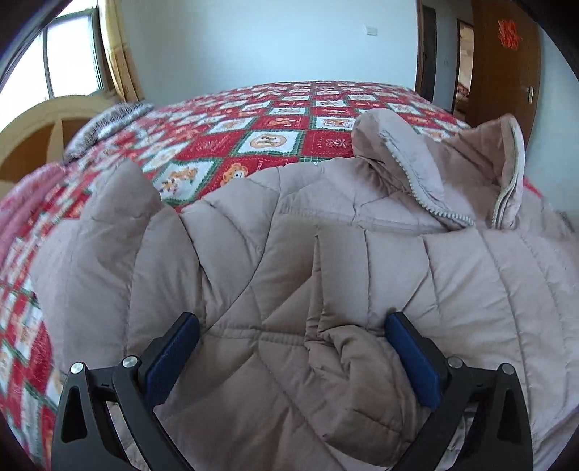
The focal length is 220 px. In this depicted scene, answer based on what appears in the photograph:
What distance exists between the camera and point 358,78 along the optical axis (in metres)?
1.471

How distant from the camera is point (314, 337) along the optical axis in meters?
0.094

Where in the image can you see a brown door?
[506,61]

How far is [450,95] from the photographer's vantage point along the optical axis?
2.362 meters

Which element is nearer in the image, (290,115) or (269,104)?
(290,115)

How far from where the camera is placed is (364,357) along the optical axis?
0.080m

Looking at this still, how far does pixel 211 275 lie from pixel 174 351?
5.0 centimetres

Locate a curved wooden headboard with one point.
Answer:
[47, 127]

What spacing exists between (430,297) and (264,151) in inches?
9.76

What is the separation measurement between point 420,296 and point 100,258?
17.5cm

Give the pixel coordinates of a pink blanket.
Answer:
[21, 203]

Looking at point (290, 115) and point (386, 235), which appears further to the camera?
point (290, 115)

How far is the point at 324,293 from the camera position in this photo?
9.7 centimetres

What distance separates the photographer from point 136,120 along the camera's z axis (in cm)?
89.6

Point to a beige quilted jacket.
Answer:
[326, 224]

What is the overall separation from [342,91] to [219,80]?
1.567m

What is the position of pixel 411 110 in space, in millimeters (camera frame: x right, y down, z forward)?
(299, -345, 418)

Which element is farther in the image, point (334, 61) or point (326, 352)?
point (334, 61)

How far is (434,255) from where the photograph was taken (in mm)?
109

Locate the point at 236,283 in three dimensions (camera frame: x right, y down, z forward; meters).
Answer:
(-0.030, 0.019, 0.116)

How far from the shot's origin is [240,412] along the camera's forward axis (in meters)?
0.071

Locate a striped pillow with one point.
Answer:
(109,120)
